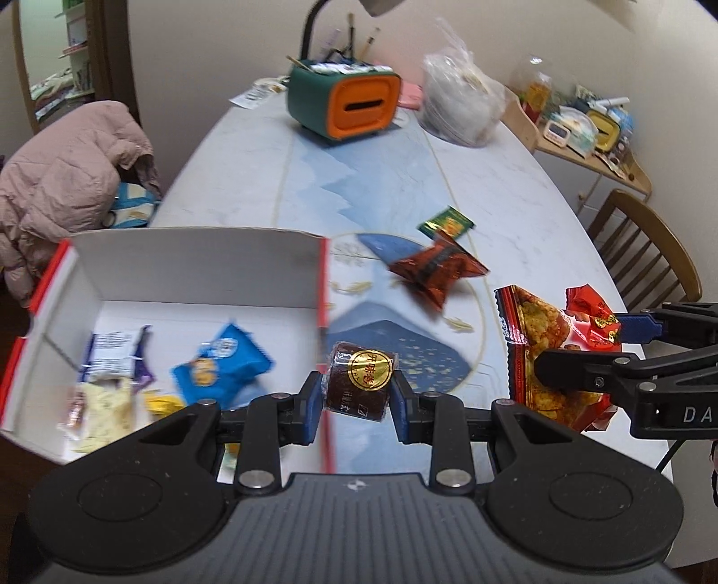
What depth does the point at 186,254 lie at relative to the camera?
0.287 m

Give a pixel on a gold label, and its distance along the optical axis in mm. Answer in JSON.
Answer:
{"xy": [359, 381], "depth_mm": 144}

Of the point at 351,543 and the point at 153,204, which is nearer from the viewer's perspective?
the point at 351,543

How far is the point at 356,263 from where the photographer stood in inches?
16.35

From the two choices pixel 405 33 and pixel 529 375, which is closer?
pixel 529 375

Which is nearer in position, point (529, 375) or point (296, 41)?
point (529, 375)

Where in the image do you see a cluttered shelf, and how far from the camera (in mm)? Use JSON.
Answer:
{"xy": [584, 135], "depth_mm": 743}

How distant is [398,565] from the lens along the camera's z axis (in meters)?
0.039

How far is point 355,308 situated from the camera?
1.230 feet

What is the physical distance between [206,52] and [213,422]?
3.757 ft

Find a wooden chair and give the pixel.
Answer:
(646, 252)

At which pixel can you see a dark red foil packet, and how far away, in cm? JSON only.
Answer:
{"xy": [438, 270], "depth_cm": 36.3}

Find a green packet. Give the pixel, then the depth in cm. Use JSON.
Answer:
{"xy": [447, 223], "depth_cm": 47.4}

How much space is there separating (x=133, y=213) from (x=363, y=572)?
3.347 feet

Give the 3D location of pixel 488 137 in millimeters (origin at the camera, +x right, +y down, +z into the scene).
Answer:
(318, -389, 695)

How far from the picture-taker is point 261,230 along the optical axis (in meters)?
0.276

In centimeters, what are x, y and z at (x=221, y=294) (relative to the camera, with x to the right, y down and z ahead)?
(-14.1, -0.6, 33.4)

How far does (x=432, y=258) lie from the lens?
369 mm

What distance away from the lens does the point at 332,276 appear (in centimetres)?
39.7

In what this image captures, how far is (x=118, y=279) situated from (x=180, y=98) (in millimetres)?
946

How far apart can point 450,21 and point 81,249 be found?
107.0 cm

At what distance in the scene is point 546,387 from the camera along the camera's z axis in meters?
0.151

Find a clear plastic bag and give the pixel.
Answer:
(462,106)
